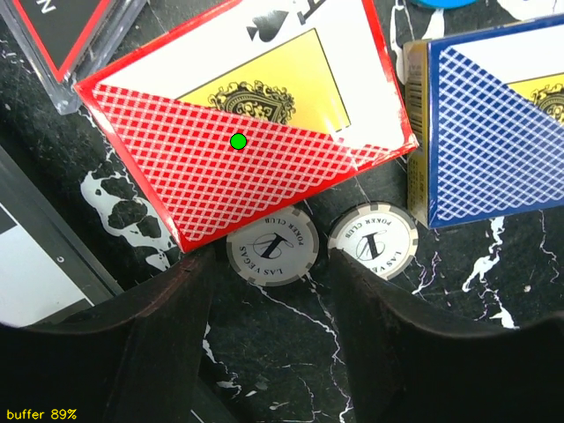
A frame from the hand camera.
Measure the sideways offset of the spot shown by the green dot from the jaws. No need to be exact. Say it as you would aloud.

left one centimetre

